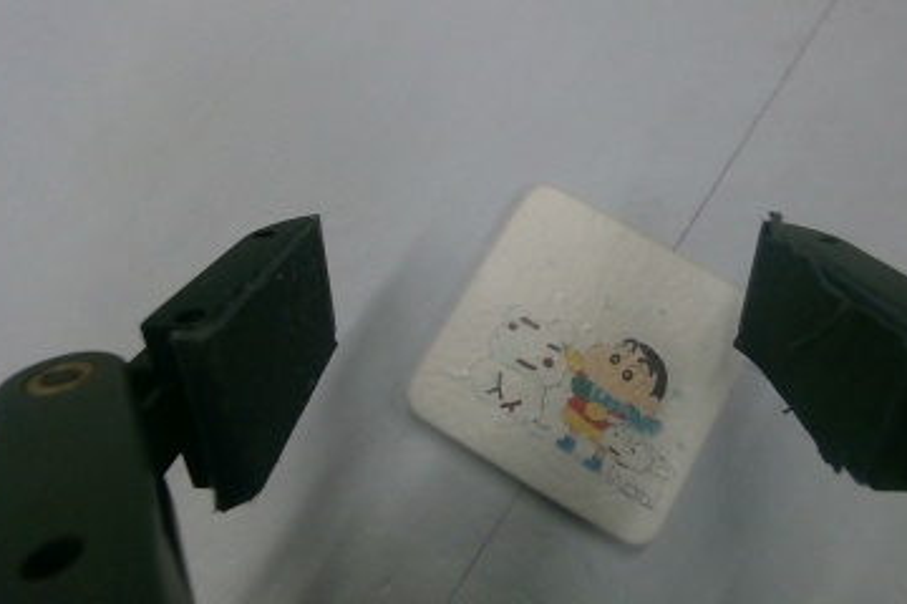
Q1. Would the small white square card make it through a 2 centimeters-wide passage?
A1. no

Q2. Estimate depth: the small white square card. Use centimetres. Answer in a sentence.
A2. Looking through the camera, the small white square card is about 11.2 centimeters away.

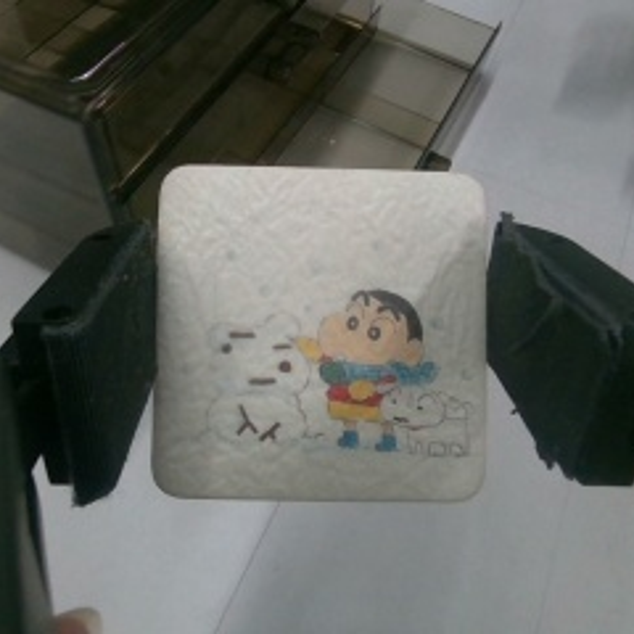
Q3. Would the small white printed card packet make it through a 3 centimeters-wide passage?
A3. no

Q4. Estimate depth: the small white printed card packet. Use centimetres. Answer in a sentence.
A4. Looking through the camera, the small white printed card packet is about 9.0 centimeters away.

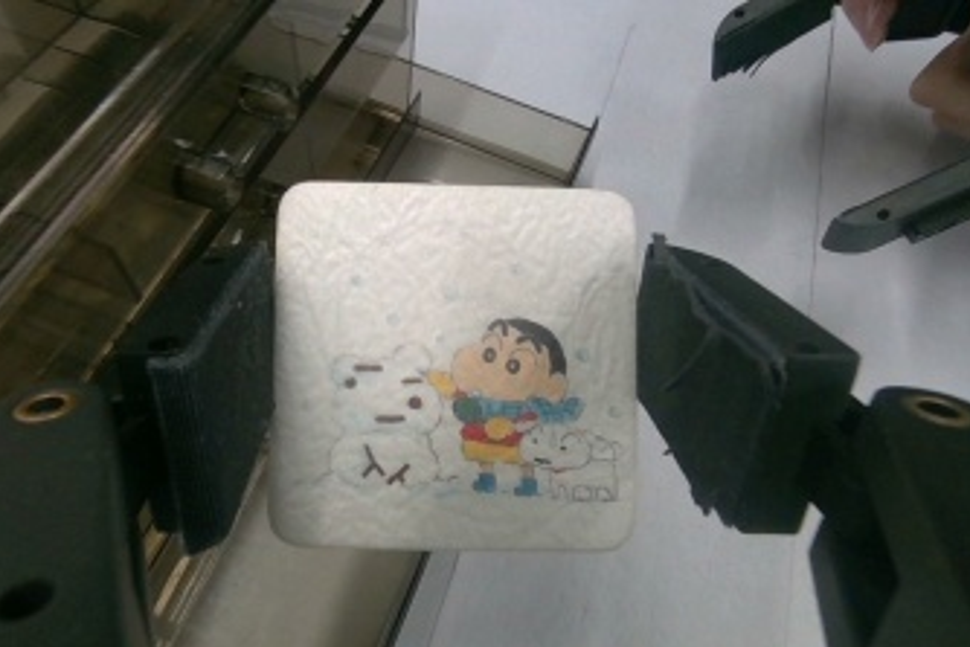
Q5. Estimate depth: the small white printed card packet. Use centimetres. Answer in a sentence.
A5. Looking through the camera, the small white printed card packet is about 8.9 centimeters away.

